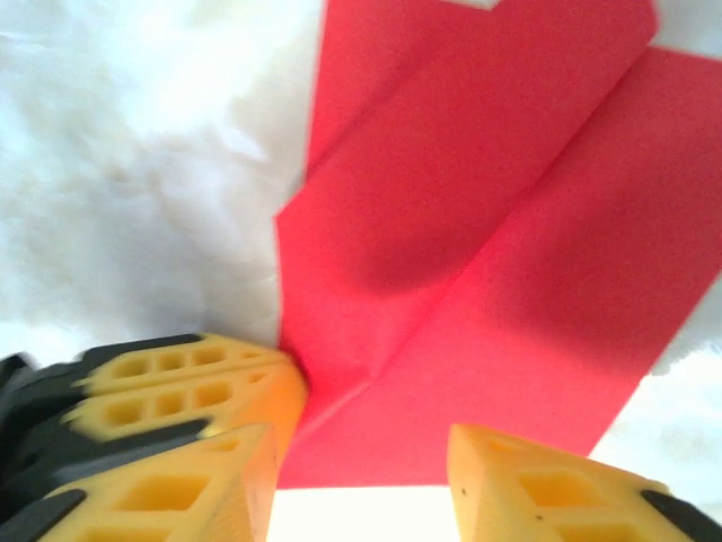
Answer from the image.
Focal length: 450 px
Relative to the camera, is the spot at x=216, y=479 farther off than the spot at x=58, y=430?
nope

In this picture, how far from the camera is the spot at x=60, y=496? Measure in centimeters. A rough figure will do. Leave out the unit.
6

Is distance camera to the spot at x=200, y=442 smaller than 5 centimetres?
nope

